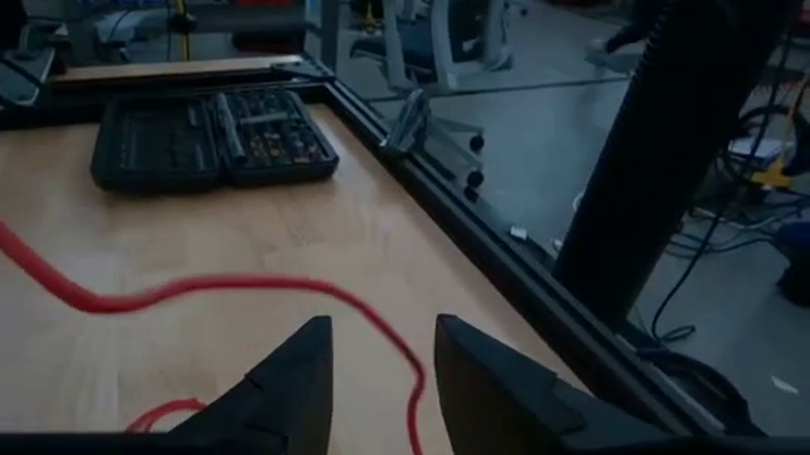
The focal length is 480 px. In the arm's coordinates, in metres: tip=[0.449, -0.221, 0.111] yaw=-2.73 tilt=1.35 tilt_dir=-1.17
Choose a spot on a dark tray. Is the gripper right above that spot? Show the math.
Dark tray: at (157, 153)
Where the gripper would land: below the image
Offset right in the image ≈ -0.155 m
Offset up in the image ≈ 0.294 m
Image right, in the arm's axes = (cos(yaw), sin(yaw)) = (cos(-2.73), sin(-2.73)) = (-0.916, -0.400)
Image up, in the arm's axes = (-sin(yaw), cos(yaw)) = (0.400, -0.916)
Move = offset right × image right + offset up × image up = -0.155 × (-0.916, -0.400) + 0.294 × (0.400, -0.916) = (0.260, -0.207) m
Goal = tip + move = (0.449, -0.221) + (0.260, -0.207) = (0.709, -0.428) m
Distance to move = √(0.260² + (-0.207)²) = 0.332 m
Lined up (within 0.02 m)? 0.332 ≥ 0.02, so no
